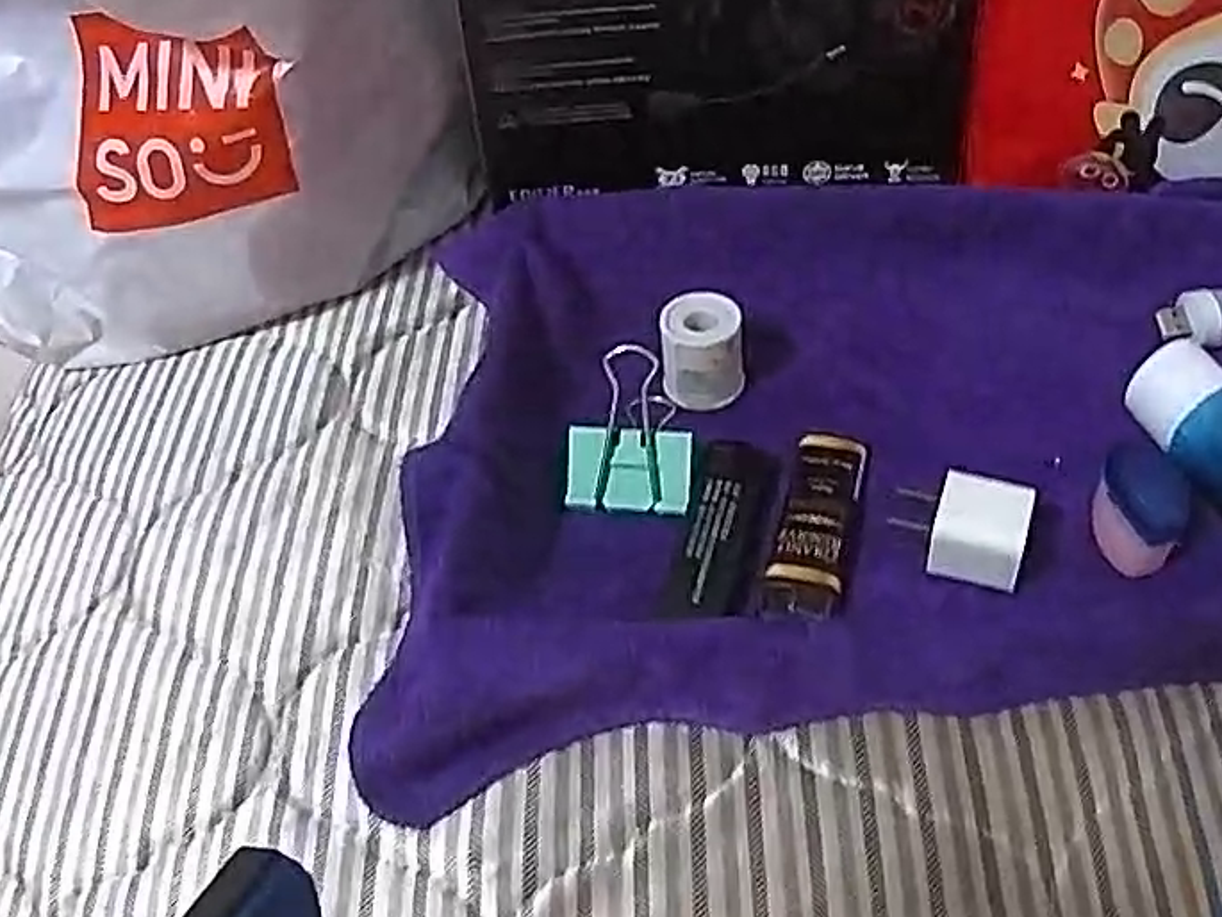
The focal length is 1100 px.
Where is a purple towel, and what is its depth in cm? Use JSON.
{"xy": [955, 327], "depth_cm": 41.7}
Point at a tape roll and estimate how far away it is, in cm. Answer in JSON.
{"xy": [698, 327], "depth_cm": 38.3}
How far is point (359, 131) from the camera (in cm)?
37.8
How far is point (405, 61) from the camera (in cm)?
38.4
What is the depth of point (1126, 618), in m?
0.295
